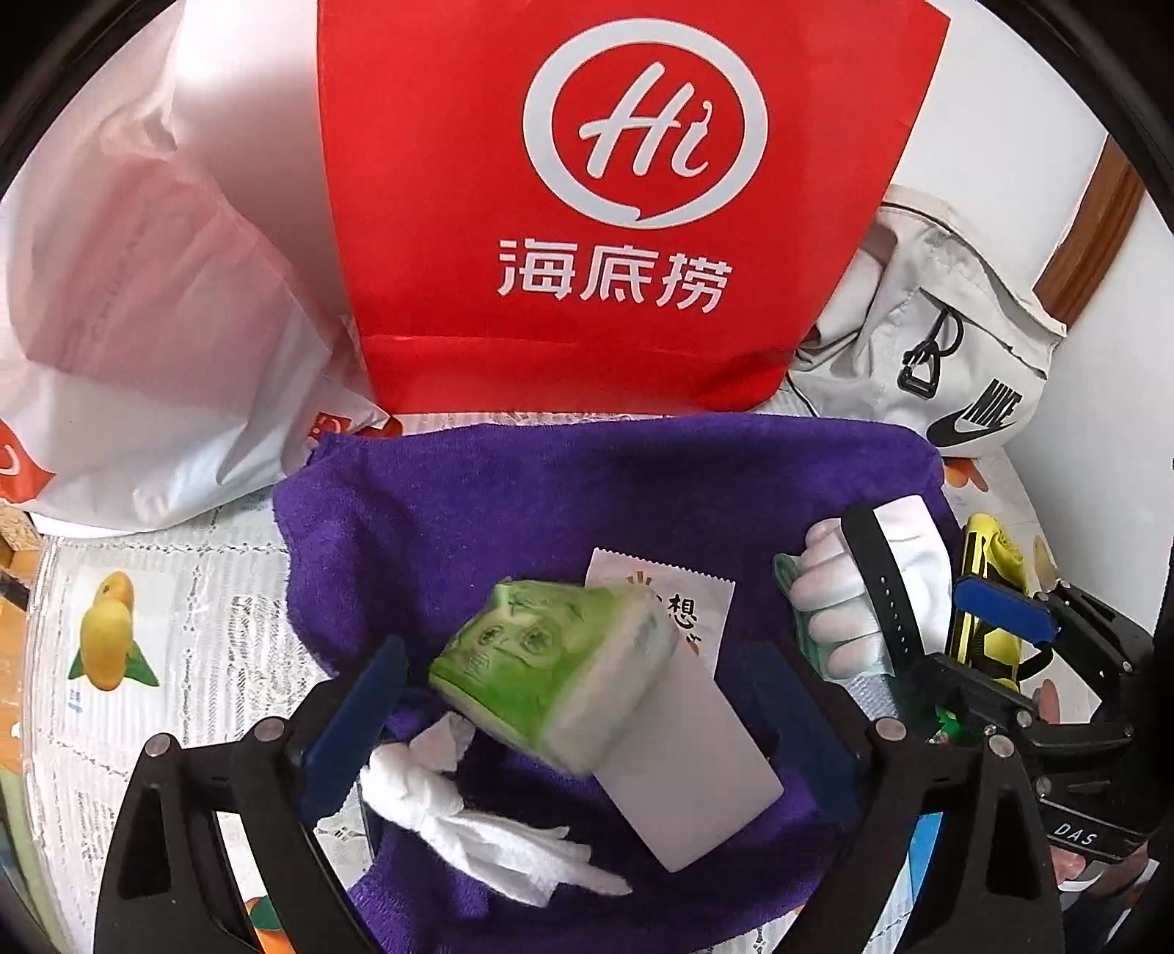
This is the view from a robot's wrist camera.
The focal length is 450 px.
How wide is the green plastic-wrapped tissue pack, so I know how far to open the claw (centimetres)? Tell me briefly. Approximately 5.3 cm.
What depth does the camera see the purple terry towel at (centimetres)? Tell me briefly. Close to 20.1 cm.
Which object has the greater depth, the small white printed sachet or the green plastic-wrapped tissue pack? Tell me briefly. The small white printed sachet.
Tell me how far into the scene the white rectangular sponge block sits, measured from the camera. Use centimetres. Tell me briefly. Estimated at 12.5 cm.
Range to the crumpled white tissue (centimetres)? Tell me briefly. Roughly 10.8 cm from the viewpoint.
